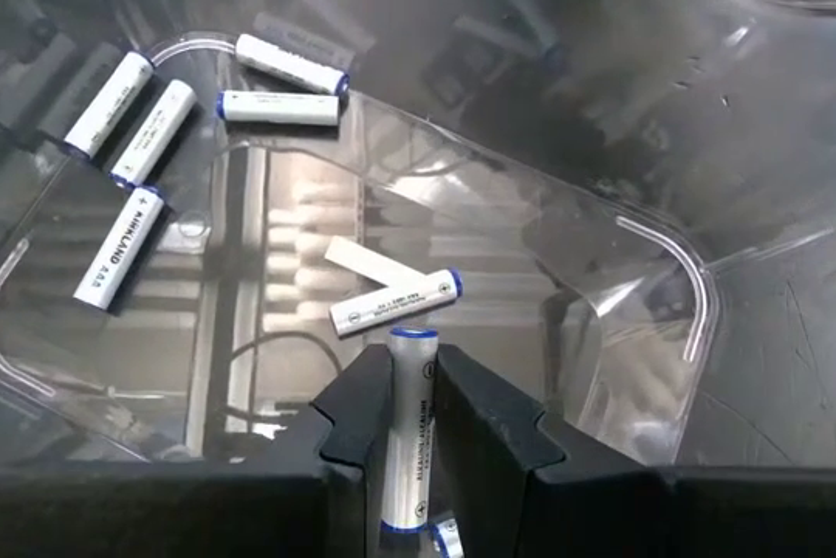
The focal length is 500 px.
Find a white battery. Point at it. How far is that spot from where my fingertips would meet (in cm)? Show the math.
Where the fingertips would meet: at (412, 371), depth ~ 11.0 cm
White battery: at (143, 206), depth ~ 16.8 cm
Ahead = object depth - fingertip depth = 16.8 - 11.0 = 5.8 cm
Right of the fingertips ~ -8.5 cm
Down from the fingertips ~ -4.5 cm
Straight-line distance = sqrt(ahead**2 + right**2 + down**2) = sqrt(5.8**2 + (-8.5)**2 + (-4.5)**2) = 11.2 cm
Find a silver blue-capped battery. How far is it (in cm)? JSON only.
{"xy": [412, 343], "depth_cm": 9.8}
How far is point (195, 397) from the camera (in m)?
0.161
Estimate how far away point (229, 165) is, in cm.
18.2
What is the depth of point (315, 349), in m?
0.166
